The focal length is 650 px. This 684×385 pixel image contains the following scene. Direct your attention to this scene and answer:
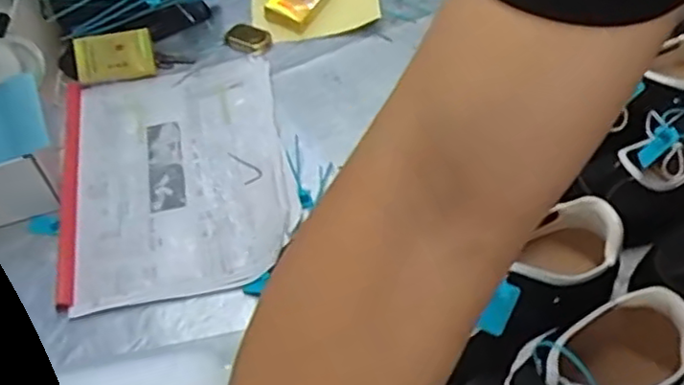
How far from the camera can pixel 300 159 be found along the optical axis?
2.251 ft

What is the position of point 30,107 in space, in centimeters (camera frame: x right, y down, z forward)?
(-28.3, -7.7, 58.9)

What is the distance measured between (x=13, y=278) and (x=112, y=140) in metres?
0.18

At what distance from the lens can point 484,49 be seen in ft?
0.73

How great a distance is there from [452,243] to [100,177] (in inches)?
20.36

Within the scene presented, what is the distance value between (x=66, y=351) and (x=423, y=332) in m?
0.41

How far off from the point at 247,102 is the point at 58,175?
229mm

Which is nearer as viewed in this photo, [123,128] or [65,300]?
[65,300]

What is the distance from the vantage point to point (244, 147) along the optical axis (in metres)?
0.70

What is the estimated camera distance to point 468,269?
0.27 m

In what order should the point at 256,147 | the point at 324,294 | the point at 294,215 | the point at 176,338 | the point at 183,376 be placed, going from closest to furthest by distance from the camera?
1. the point at 324,294
2. the point at 183,376
3. the point at 176,338
4. the point at 294,215
5. the point at 256,147

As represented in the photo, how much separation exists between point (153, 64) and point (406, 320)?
61.4 cm

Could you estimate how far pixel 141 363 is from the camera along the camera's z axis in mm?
523

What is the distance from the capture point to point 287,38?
2.723 ft

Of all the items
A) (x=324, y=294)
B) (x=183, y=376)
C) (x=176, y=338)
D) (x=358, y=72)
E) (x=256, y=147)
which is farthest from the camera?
(x=358, y=72)

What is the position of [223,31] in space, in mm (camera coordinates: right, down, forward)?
(-160, -218, 874)

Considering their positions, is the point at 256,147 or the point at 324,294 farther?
the point at 256,147

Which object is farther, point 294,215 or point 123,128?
point 123,128

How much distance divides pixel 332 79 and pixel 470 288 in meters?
0.54

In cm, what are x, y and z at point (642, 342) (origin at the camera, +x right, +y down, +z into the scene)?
(21.6, 10.8, 46.6)

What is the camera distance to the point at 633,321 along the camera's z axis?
470mm

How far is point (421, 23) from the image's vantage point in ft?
2.77

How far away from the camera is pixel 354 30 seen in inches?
32.57
